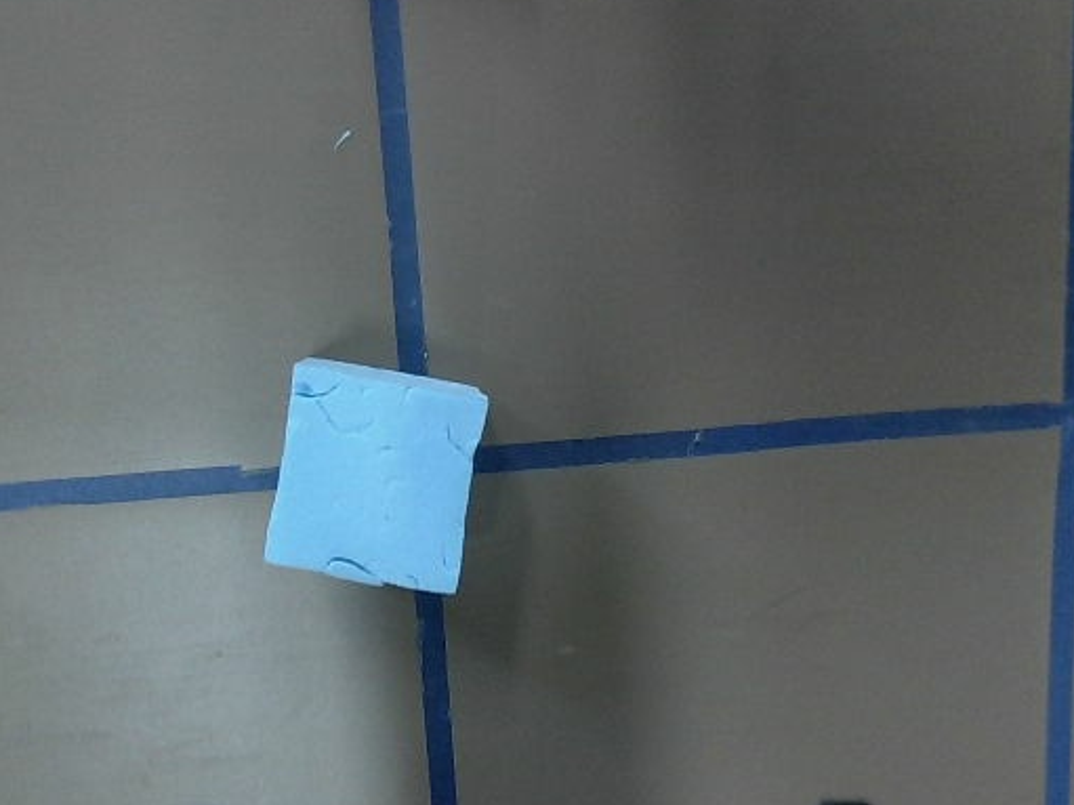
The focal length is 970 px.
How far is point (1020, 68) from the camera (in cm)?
33.3
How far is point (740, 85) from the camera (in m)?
0.332
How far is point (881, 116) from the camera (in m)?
0.335
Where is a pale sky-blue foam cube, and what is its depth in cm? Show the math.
Location: (377, 461)
Edges: (359, 580), (393, 372)
Size in pixels = √((393 − 359)² + (580 − 372)²) = 211 px
Physical size ≈ 6.4 cm
Distance from the camera = focal length × physical size ÷ size in pixels = 970 × 6.4 ÷ 211 = 29.4 cm
